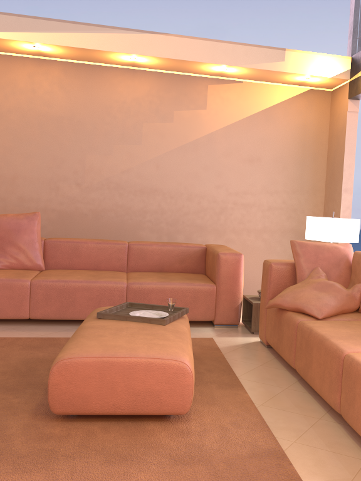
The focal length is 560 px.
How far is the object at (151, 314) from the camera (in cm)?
342.6
